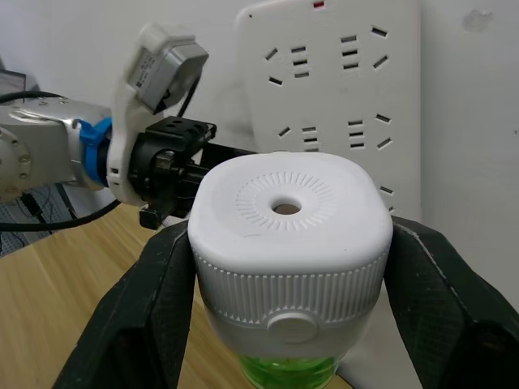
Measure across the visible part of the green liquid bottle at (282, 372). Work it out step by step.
True size ≈ 2.9 cm
Opposite edges: (244, 372), (333, 373)
Apparent size = √((333 - 244)² + (373 - 372)²) = 89 px
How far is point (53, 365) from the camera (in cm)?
39.9
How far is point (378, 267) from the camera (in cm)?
7.8
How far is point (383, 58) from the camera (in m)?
0.159
